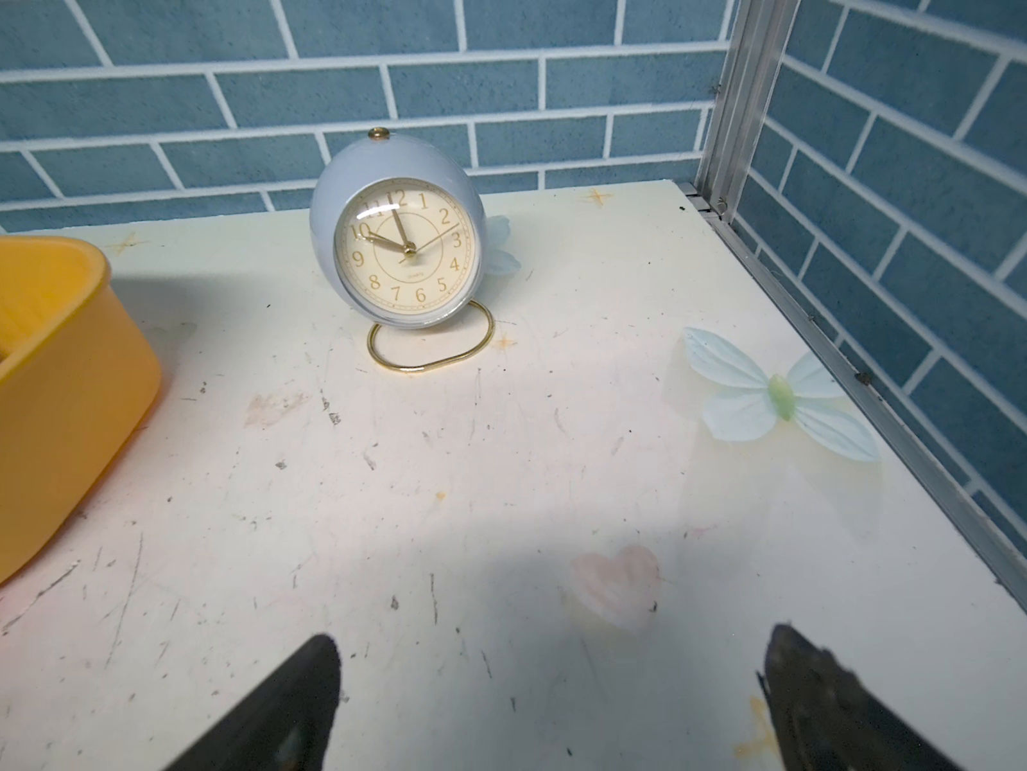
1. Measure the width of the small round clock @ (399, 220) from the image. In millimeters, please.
About 84 millimeters across.
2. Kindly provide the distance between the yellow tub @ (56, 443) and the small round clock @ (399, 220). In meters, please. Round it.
0.17 meters
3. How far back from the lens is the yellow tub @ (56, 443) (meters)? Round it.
Approximately 0.18 meters.
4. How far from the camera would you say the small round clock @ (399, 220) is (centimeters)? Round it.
The camera is 21 centimeters from the small round clock @ (399, 220).
